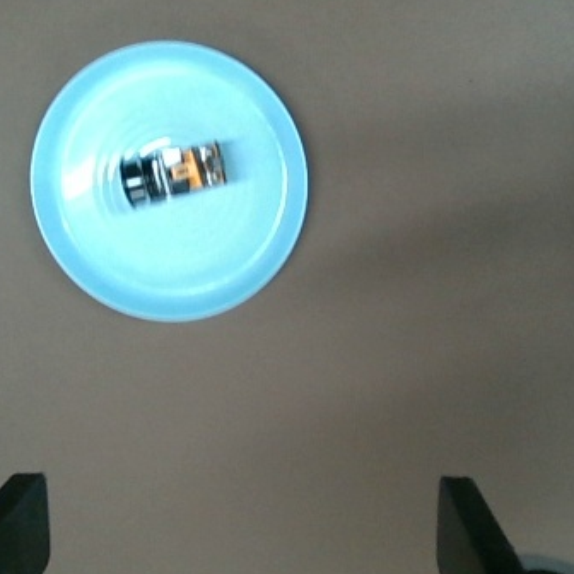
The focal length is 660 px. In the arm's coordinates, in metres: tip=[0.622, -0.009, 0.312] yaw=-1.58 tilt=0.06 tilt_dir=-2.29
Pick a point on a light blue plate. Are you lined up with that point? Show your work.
Light blue plate: pixel (187, 255)
Where the gripper would land: (253, 294)
Gap right in the picture ≈ -0.045 m
Gap up in the picture ≈ 0.030 m
Picture right, in the arm's axes = (cos(yaw), sin(yaw)) = (cos(-1.58), sin(-1.58)) = (-0.009, -1.000)
Picture up, in the arm's axes = (-sin(yaw), cos(yaw)) = (1.000, -0.009)
Move = gap right × picture right + gap up × picture up = -0.045 × (-0.009, -1.000) + 0.030 × (1.000, -0.009) = (0.030, 0.045) m
Goal = tip + move = (0.622, -0.009) + (0.030, 0.045) = (0.652, 0.036) m
Distance to move = √(0.030² + 0.045²) = 0.054 m
Lined up (within 0.02 m)? 0.054 ≥ 0.02, so no
